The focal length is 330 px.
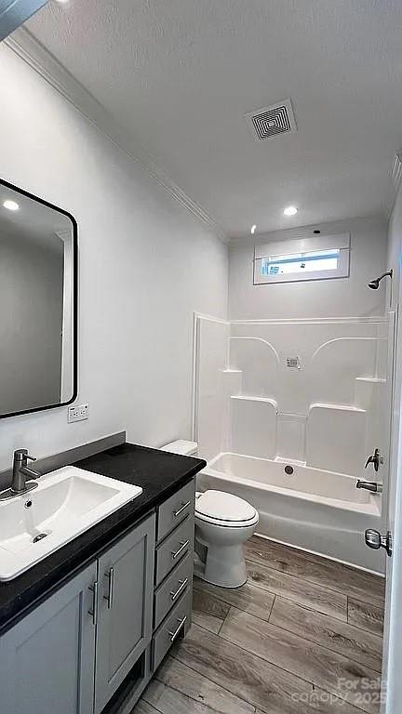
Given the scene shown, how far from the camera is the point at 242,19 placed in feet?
3.84

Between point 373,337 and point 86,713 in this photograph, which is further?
point 373,337

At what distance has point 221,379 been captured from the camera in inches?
132

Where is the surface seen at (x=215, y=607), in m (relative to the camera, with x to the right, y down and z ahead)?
(0.08, 1.47, 1.90)

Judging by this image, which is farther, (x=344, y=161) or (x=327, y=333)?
(x=327, y=333)

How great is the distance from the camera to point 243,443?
3400mm

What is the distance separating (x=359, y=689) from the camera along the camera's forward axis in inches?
57.2

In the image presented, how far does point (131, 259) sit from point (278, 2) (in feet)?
4.17

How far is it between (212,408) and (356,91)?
2.45 m

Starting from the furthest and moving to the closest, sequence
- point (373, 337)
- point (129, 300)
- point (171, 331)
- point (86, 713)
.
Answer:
point (373, 337) → point (171, 331) → point (129, 300) → point (86, 713)

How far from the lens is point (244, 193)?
249 centimetres

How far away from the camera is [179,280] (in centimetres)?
252

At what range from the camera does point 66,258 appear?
1.55m

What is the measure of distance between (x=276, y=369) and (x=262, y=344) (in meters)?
0.30

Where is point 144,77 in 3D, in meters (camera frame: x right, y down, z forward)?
(-0.25, -1.23, 1.43)

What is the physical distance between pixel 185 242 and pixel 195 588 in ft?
8.06

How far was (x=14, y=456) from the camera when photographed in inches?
48.5

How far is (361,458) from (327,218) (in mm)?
2153

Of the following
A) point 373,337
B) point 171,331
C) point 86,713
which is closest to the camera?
point 86,713

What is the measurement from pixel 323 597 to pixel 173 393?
63.5 inches

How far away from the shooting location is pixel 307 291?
3174 millimetres

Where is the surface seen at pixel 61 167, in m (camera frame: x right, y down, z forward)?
(-0.65, -0.89, 1.52)

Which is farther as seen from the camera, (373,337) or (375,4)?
(373,337)
